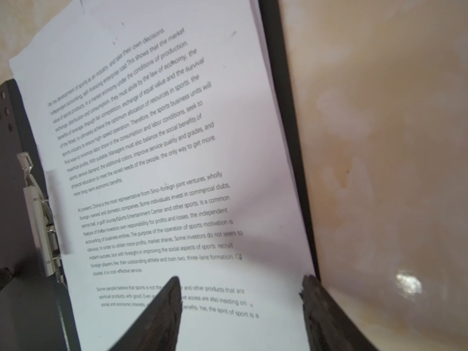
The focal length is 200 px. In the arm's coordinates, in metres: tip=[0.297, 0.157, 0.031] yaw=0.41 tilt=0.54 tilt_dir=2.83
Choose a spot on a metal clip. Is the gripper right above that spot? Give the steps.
Metal clip: at (41, 230)
Going straight down, the gripper lands at: (252, 268)
Offset right in the image ≈ -0.176 m
Offset up in the image ≈ 0.000 m
Image right, in the arm's axes = (cos(yaw), sin(yaw)) = (cos(0.41), sin(0.41)) = (0.917, 0.399)
Image up, in the arm's axes = (-sin(yaw), cos(yaw)) = (-0.399, 0.917)
Move = offset right × image right + offset up × image up = -0.176 × (0.917, 0.399) + 0.000 × (-0.399, 0.917) = (-0.161, -0.070) m
Goal = tip + move = (0.297, 0.157) + (-0.161, -0.070) = (0.136, 0.087) m
Distance to move = √((-0.161)² + (-0.070)²) = 0.176 m
Lined up (within 0.02 m)? 0.176 ≥ 0.02, so no
